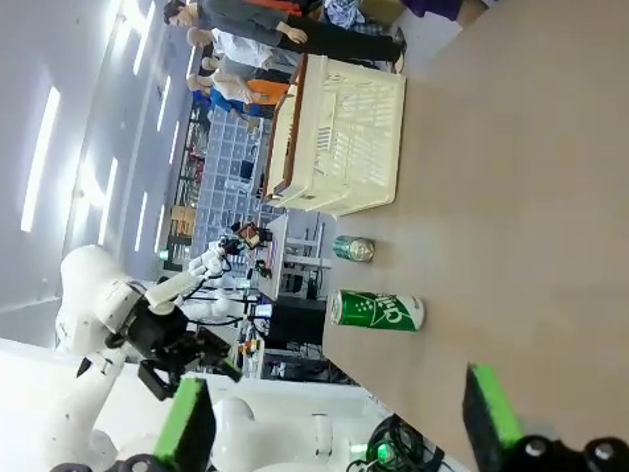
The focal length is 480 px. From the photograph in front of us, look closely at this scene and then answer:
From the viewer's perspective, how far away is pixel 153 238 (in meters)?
5.915

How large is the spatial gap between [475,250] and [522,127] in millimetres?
164

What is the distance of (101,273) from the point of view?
0.686 m

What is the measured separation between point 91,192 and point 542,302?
4.221 meters

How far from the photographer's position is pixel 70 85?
3.264 metres

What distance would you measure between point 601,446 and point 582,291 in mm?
342

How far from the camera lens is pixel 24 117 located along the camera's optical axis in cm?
264.1

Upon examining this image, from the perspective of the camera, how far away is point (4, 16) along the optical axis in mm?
2163

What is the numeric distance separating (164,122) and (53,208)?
9.658ft

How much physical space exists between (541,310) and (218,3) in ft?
10.392

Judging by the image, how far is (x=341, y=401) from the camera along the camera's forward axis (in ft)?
6.692

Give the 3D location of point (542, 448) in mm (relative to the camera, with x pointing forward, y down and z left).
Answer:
(89, 46, -50)

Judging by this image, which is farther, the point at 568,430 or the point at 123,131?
the point at 123,131

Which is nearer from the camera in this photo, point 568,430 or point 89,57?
point 568,430

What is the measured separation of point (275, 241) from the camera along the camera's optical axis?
11.746 feet

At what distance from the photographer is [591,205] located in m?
0.379

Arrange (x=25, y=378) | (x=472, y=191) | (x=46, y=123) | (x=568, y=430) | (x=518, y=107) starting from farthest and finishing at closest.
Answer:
(x=46, y=123)
(x=25, y=378)
(x=472, y=191)
(x=518, y=107)
(x=568, y=430)

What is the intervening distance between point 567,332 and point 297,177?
54.9 cm

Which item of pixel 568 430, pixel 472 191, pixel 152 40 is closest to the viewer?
pixel 568 430

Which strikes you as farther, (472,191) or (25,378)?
(25,378)

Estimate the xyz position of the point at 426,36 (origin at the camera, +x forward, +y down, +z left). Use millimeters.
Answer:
(2920, -1306, -745)

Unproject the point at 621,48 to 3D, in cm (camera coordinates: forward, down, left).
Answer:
(34.3, -16.5, -27.5)

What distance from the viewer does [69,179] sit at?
349.8cm
